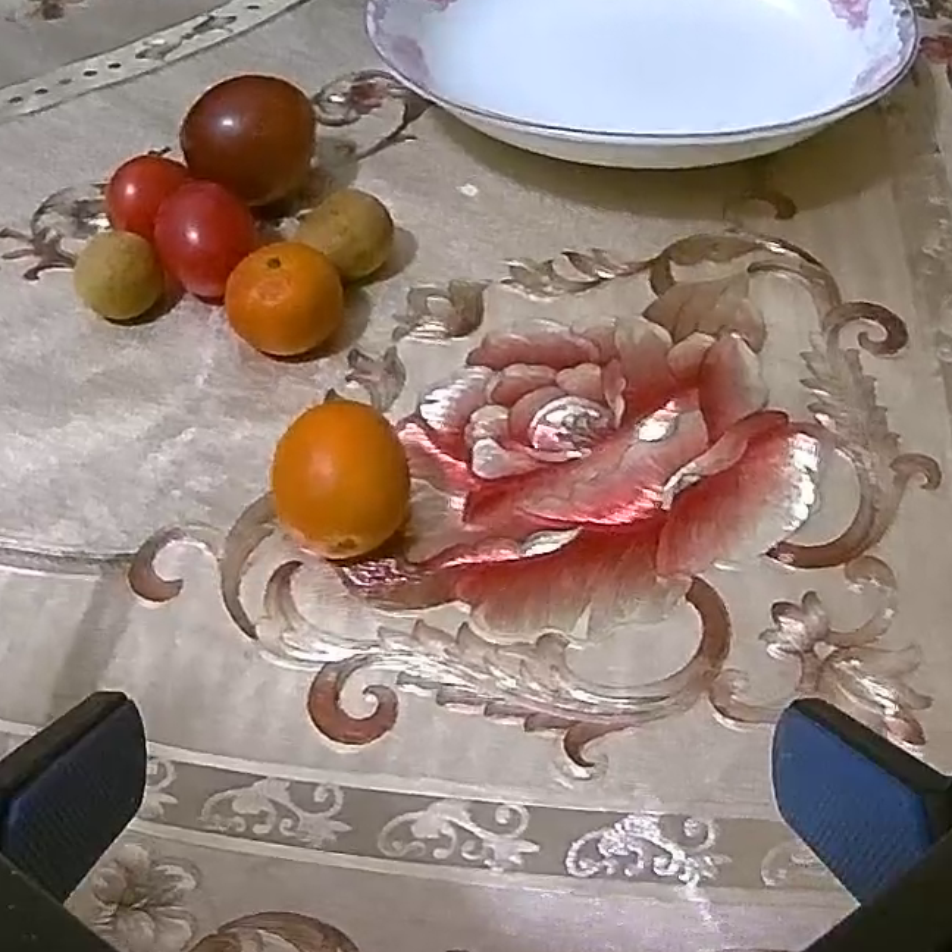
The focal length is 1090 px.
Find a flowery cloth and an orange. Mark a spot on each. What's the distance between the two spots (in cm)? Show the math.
Flowery cloth: pixel (942, 501), depth ≈ 23.7 cm
Orange: pixel (337, 475), depth ≈ 23.0 cm
Gap in the image plane ≈ 13.8 cm
Depth gap = 23.7 − 23.0 = 0.7 cm
Distance = √(gap in the image plane² + depth gap²) = √(13.8² + 0.7²) = 13.8 cm
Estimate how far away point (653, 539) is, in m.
0.239
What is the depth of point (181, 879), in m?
0.195
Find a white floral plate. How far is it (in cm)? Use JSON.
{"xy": [607, 31], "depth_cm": 37.2}
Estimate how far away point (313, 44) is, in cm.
39.9
